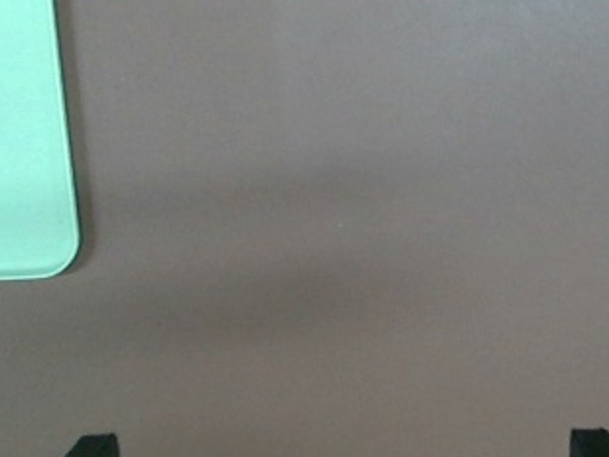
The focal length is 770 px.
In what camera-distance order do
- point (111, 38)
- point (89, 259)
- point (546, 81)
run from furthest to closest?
1. point (89, 259)
2. point (111, 38)
3. point (546, 81)

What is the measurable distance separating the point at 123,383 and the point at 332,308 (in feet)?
0.63

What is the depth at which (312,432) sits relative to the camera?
675 mm

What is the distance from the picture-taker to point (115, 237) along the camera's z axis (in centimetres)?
66.3

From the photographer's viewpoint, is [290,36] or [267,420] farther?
[267,420]

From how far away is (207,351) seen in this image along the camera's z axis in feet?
2.21

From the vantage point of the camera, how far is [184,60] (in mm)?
625

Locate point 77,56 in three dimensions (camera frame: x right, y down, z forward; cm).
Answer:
(-18.3, -14.2, 63.7)

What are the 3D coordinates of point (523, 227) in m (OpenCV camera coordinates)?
(0.180, -0.001, 0.614)

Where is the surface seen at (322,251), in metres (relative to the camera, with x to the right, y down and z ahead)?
(0.016, 0.018, 0.642)

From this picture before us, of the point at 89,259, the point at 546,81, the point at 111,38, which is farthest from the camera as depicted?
the point at 89,259

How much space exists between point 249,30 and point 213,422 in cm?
33.5

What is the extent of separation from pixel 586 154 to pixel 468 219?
110 millimetres

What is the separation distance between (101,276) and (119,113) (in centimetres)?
13.9

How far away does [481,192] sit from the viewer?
613mm

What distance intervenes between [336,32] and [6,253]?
13.05 inches

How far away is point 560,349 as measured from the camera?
0.63 metres

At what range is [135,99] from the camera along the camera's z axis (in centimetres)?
63.7

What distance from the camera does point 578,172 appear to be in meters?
0.60

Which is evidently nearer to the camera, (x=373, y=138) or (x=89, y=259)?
(x=373, y=138)

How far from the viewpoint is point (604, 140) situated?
0.59m

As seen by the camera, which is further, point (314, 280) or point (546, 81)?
point (314, 280)

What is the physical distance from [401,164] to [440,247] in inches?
3.00
